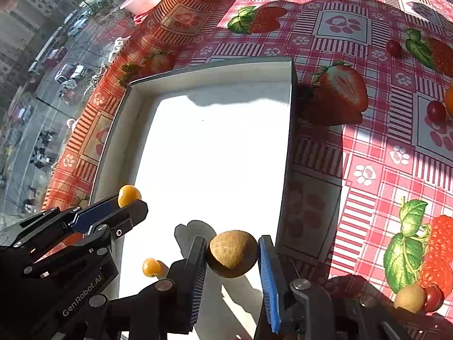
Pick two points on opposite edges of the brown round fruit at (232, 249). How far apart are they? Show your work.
Real span: about 2.5 cm
Edge pixels: (232, 230), (232, 277)
Apparent span = 277 - 230 = 47 px
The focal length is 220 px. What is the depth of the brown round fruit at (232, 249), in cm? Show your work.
Depth = focal length * real span / apparent span = 220 * 2.5 / 47 = 11.7 cm
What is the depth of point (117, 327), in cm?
6.3
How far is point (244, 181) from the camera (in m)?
0.20
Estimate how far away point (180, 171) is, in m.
0.22
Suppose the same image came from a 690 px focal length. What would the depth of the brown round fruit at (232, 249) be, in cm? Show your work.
Depth = focal length * real span / apparent span = 690 * 2.5 / 47 = 36.7 cm
